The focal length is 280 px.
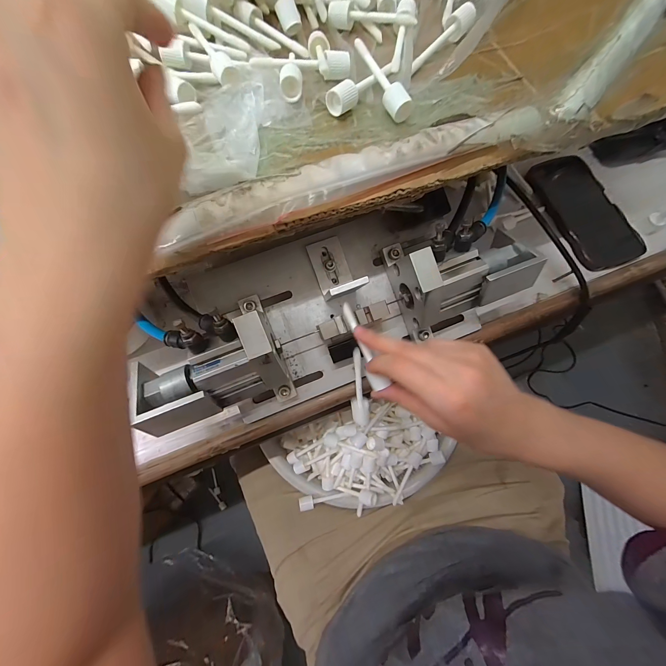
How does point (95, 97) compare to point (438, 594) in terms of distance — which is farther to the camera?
point (438, 594)

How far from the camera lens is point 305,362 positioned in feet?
0.989

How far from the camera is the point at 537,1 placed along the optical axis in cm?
27.5

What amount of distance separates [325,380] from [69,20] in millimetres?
272

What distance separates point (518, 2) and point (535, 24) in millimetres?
34

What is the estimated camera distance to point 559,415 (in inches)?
8.55

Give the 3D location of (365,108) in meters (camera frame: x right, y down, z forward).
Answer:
(0.028, -0.192, 0.242)

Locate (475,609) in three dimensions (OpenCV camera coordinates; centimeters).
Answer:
(10.4, 20.1, 20.7)

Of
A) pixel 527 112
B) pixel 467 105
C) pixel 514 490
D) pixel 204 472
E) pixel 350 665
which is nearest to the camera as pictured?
pixel 527 112

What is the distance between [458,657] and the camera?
0.642 ft

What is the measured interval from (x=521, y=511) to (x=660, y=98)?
0.450 m

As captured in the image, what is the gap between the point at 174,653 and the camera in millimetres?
454

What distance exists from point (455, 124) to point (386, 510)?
462 mm

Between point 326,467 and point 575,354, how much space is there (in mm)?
1146

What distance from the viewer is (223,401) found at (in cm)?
25.2

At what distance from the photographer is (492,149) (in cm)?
21.8

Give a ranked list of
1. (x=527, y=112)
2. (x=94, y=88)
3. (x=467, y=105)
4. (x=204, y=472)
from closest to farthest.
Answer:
(x=94, y=88) < (x=527, y=112) < (x=467, y=105) < (x=204, y=472)

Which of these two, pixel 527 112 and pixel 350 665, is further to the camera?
pixel 350 665

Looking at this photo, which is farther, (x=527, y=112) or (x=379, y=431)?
(x=379, y=431)

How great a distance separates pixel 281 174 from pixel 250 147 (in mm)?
42

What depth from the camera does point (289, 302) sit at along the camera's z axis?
11.71 inches

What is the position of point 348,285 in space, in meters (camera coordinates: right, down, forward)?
(0.014, -0.041, 0.242)

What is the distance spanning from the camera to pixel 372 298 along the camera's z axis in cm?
30.7
